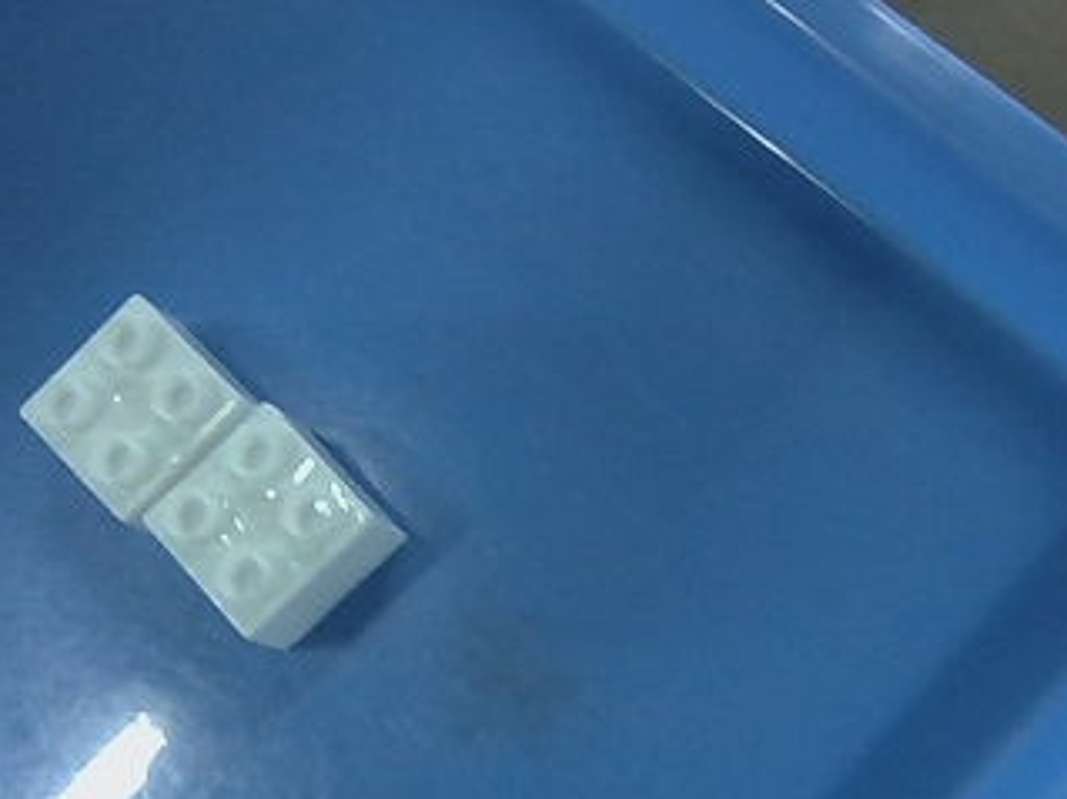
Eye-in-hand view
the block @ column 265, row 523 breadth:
4cm
